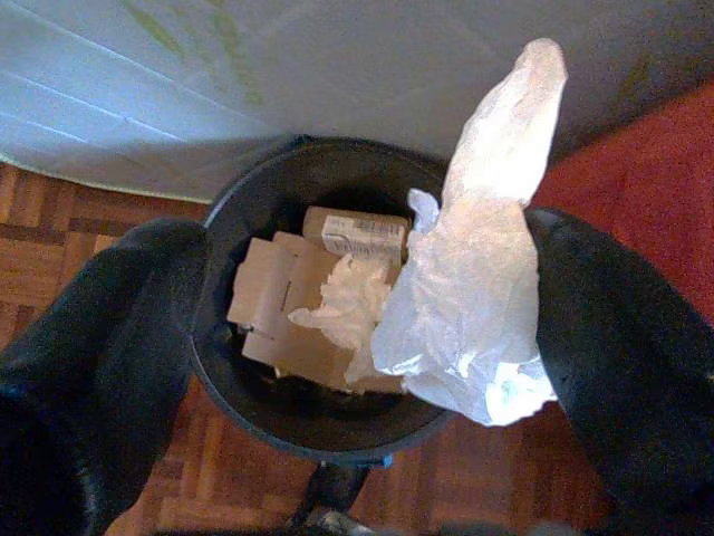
Which is at a greater distance from the camera, pixel x=35, y=468 or pixel x=177, y=147?
A. pixel x=177, y=147
B. pixel x=35, y=468
Answer:
A.
How far from pixel x=340, y=443 is pixel x=177, y=147?
A. 49 centimeters
B. 75 centimeters
C. 20 centimeters
D. 31 centimeters
Answer:
D.
Tell me how far into the scene pixel x=340, y=443 sits, measured from the camera.
A. 19 centimeters
B. 39 centimeters
Answer:
B.
What depth would a depth sensor at the camera report for pixel x=180, y=361?
A. 8 centimeters
B. 3 centimeters
C. 6 centimeters
D. 4 centimeters
Answer:
A.
In three-dimensional space, how far apart are pixel x=35, y=468 and pixel x=473, y=463?
A. 210 centimeters
B. 118 centimeters
C. 37 centimeters
D. 66 centimeters
Answer:
D.
